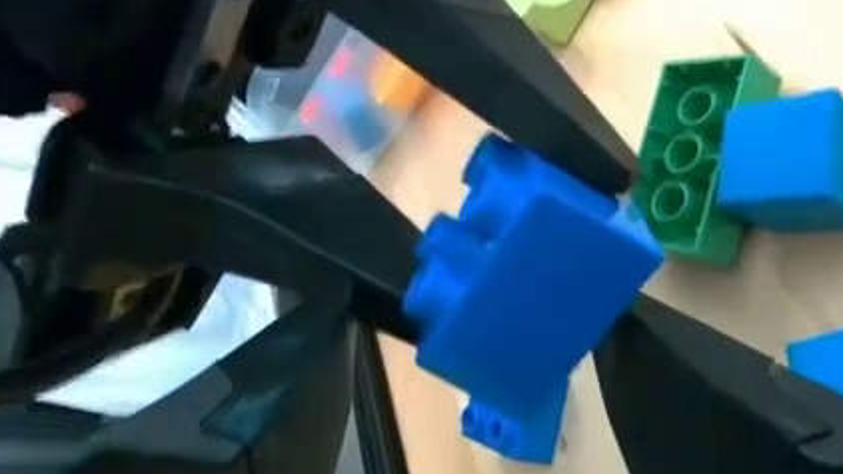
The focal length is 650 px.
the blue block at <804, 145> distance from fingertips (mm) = 109
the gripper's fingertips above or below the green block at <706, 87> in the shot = below
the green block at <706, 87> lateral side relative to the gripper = right
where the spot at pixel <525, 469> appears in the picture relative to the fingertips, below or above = below
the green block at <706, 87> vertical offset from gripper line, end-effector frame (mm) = up: 16
